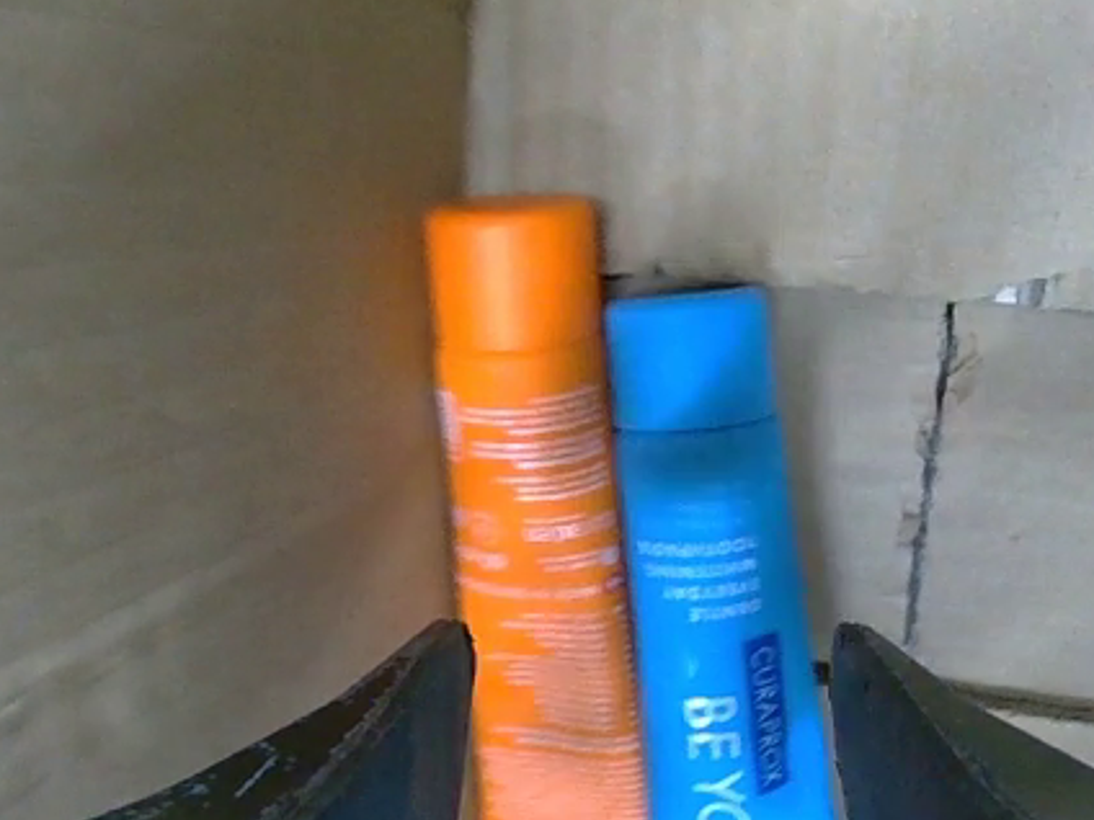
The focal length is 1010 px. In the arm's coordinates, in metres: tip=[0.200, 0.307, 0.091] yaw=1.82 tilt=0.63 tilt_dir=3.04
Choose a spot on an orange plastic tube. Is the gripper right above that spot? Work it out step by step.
Orange plastic tube: pixel (512, 259)
Spot straight below the gripper: (594, 548)
Gap right in the image ≈ -0.013 m
Gap up in the image ≈ 0.055 m
Image right, in the arm's axes = (cos(yaw), sin(yaw)) = (cos(1.82), sin(1.82)) = (-0.247, 0.969)
Image up, in the arm's axes = (-sin(yaw), cos(yaw)) = (-0.969, -0.247)
Move = gap right × image right + gap up × image up = -0.013 × (-0.247, 0.969) + 0.055 × (-0.969, -0.247) = (-0.050, -0.026) m
Target = tip + move = (0.200, 0.307) + (-0.050, -0.026) = (0.150, 0.281) m
Length of the move = √((-0.050)² + (-0.026)²) = 0.056 m
Lined up (within 0.02 m)? 0.056 ≥ 0.02, so no
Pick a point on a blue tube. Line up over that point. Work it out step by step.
Blue tube: pixel (757, 754)
Spot straight below the gripper: (594, 548)
Gap right in the image ≈ 0.029 m
Gap up in the image ≈ -0.043 m
Image right, in the arm's axes = (cos(yaw), sin(yaw)) = (cos(1.82), sin(1.82)) = (-0.247, 0.969)
Image up, in the arm's axes = (-sin(yaw), cos(yaw)) = (-0.969, -0.247)
Move = gap right × image right + gap up × image up = 0.029 × (-0.247, 0.969) + (-0.043) × (-0.969, -0.247) = (0.035, 0.039) m
Target = tip + move = (0.200, 0.307) + (0.035, 0.039) = (0.235, 0.346) m
Length of the move = √(0.035² + 0.039²) = 0.052 m
Lined up before moving (within 0.02 m)? 0.052 ≥ 0.02, so no
